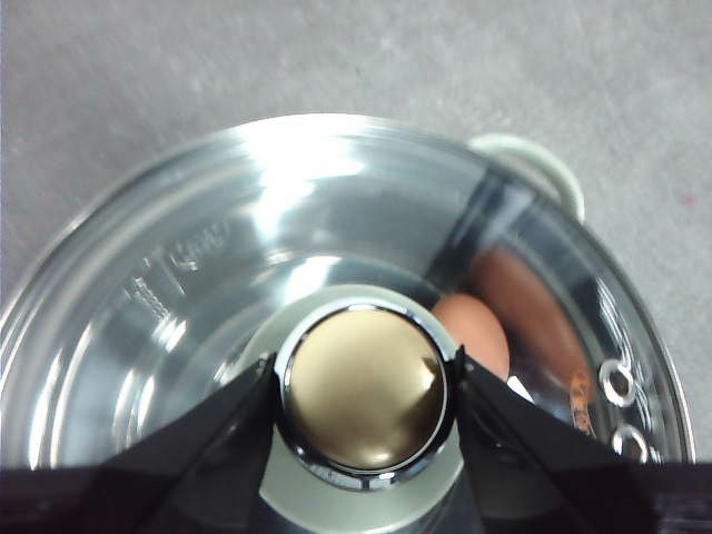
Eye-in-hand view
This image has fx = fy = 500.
* **more remote of the point at (377,23) and the point at (539,402):** the point at (377,23)
* **farther one between the point at (556,116) and the point at (451,303):** the point at (556,116)
* **depth at the point at (536,475):** 80 mm
* **the point at (299,140) distance from viewpoint:** 222 mm
* **estimated depth of the point at (394,71):** 406 mm
* **3D distance between the point at (539,402) and the point at (451,303):** 63 mm
